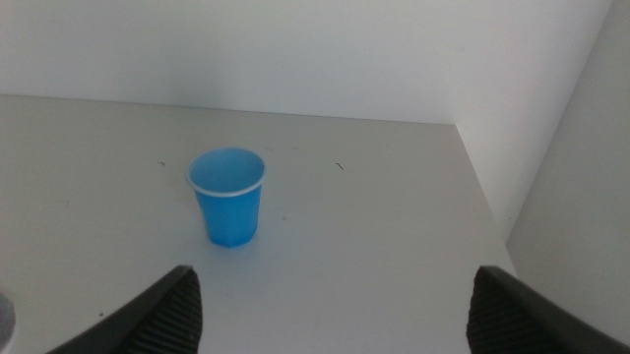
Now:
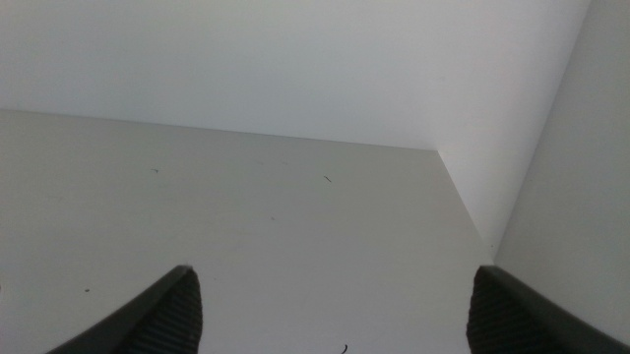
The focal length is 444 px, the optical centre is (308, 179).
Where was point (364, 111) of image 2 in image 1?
[377, 88]
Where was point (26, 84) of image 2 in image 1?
[21, 71]
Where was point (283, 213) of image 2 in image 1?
[295, 211]
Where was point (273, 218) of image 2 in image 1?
[284, 217]
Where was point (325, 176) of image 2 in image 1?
[337, 163]
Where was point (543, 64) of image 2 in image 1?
[573, 32]
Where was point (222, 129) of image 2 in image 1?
[228, 110]
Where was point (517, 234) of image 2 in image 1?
[536, 208]
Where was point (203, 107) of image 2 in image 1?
[206, 89]
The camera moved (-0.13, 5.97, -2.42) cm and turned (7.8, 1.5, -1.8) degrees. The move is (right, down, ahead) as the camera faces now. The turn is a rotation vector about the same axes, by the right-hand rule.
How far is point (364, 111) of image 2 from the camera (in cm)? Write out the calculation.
Match in image 1: (377, 88)
Lens distortion: small
Without the rotation = (377, 88) rotated by (-7.8, -1.5, 1.8) degrees = (366, 152)
Shift in y = 152 - 111 = 41 px
Pixels from centre = 152 - 179 = -27 px
Depth = (focal length · move down - pixels from centre · move ahead) / shift = (444 · 5.97 - (-27) · (-2.42)) / 41 = (2650.68 - 65.34) / 41 = 2585.34 / 41 = 63.1 cm
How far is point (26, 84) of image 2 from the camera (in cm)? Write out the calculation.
Match in image 1: (21, 71)
Lens distortion: small
Without the rotation = (21, 71) rotated by (-7.8, -1.5, 1.8) degrees = (14, 123)
Shift in y = 123 - 84 = 39 px
Pixels from centre = 123 - 179 = -56 px
Depth = (focal length · move down - pixels from centre · move ahead) / shift = (444 · 5.97 - (-56) · (-2.42)) / 39 = (2650.68 - 135.52) / 39 = 2515.16 / 39 = 64.5 cm
